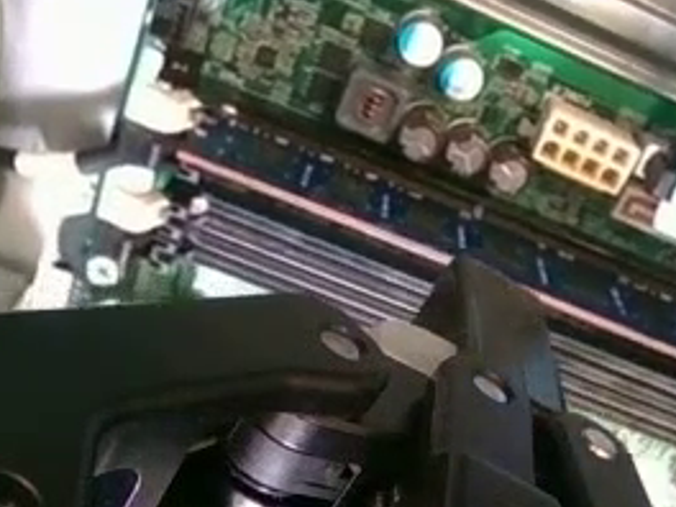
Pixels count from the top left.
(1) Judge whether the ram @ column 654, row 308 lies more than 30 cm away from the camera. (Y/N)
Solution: N.
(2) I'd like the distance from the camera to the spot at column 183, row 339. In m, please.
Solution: 0.099 m.
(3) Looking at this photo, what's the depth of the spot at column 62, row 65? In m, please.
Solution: 0.214 m.
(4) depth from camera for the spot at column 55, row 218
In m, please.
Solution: 0.227 m.
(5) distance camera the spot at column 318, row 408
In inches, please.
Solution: 4.1 in.
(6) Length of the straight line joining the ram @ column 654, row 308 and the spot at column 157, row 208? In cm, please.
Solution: 9.7 cm.
